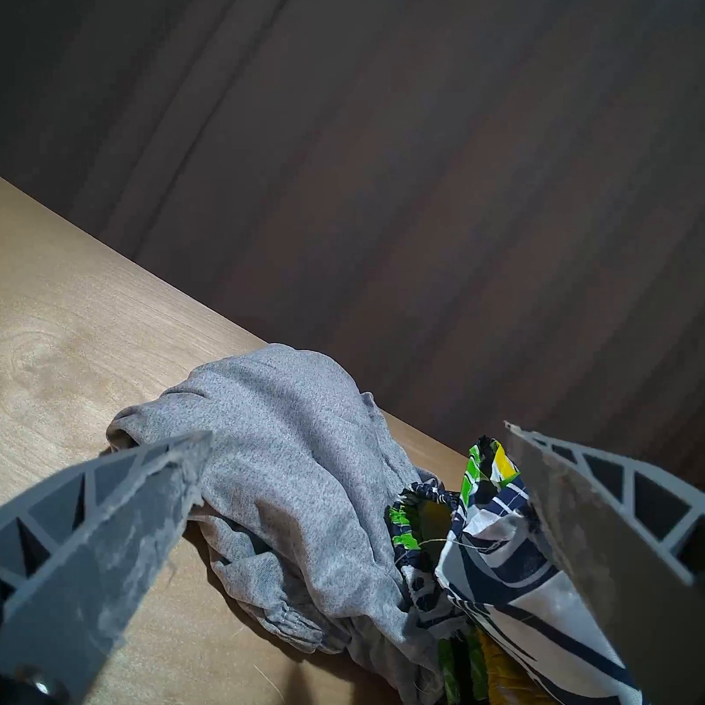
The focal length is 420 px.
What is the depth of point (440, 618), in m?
0.190
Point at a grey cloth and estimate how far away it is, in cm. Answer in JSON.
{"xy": [305, 468], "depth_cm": 21.0}
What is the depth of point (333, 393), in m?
0.324
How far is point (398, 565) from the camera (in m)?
0.210
